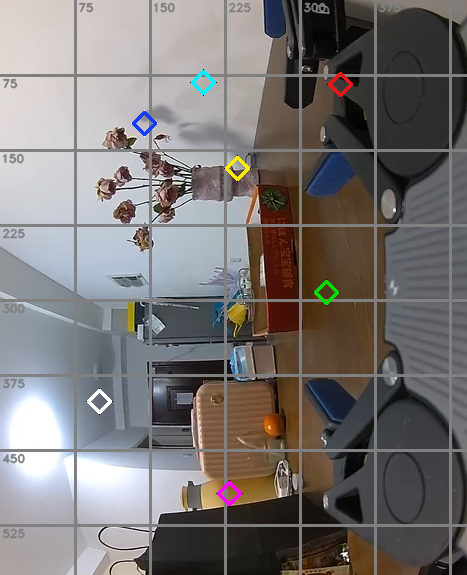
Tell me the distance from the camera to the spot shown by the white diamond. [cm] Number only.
383.2
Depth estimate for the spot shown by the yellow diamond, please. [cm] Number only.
121.8
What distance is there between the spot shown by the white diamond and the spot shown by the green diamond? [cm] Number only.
441.8
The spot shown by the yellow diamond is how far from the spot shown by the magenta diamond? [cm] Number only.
126.6
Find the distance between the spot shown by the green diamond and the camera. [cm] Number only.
43.9
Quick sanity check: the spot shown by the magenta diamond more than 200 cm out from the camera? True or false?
false
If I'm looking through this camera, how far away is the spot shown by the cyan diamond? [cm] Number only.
73.9
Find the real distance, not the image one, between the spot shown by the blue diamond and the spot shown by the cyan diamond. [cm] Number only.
28.1
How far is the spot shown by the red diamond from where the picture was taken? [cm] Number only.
7.1
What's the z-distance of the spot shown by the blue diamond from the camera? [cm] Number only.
89.2
